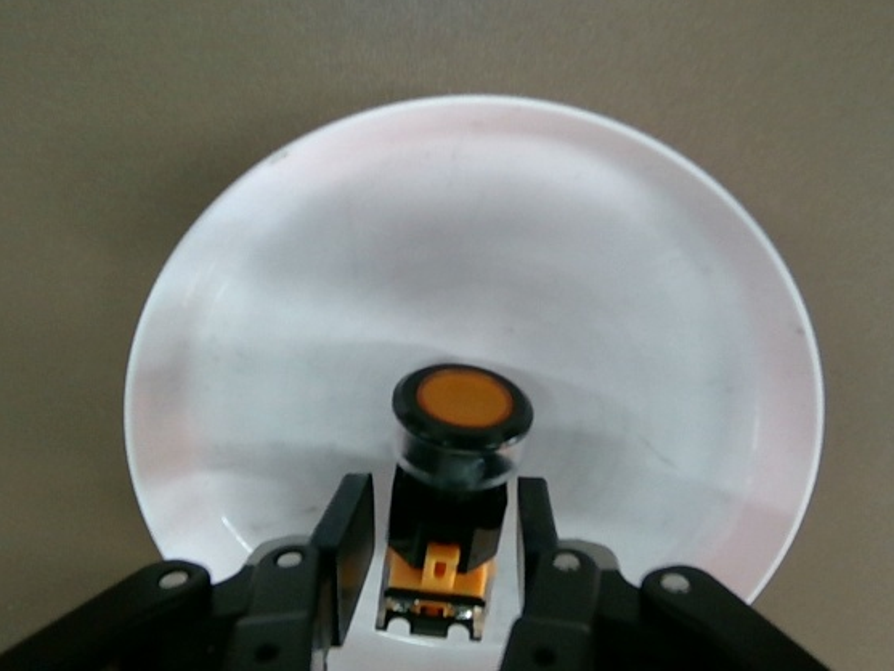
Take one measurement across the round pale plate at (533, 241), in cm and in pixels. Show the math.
Actual span ~ 17.2 cm
Edge pixels: (138, 329), (816, 355)
Span in the image = sqrt((816 - 138)**2 + (355 - 329)**2) = 678 px
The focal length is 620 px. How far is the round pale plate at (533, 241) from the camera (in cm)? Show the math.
Distance from the camera = focal length * actual span / span in the image = 620 * 17.2 / 678 = 15.7 cm
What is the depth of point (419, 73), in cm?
16.0
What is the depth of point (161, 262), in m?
0.171
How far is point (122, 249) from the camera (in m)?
0.169
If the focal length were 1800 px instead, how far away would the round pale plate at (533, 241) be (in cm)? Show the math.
Distance from the camera = focal length * actual span / span in the image = 1800 * 17.2 / 678 = 45.7 cm
